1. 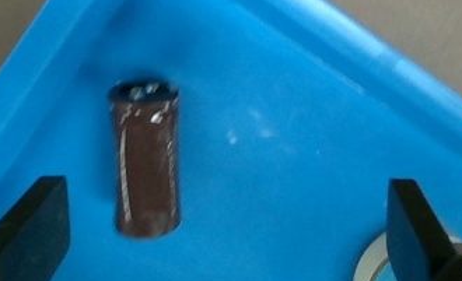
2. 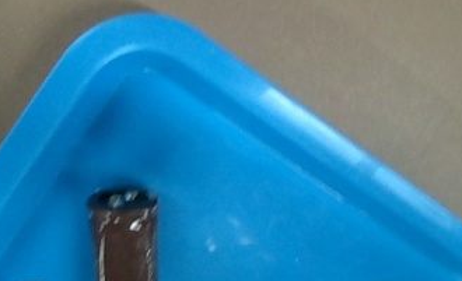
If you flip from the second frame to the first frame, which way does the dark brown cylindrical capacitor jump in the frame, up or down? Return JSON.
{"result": "up"}

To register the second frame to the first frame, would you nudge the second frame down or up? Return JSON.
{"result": "up"}

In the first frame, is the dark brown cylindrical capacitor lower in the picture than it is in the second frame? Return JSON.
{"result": "no"}

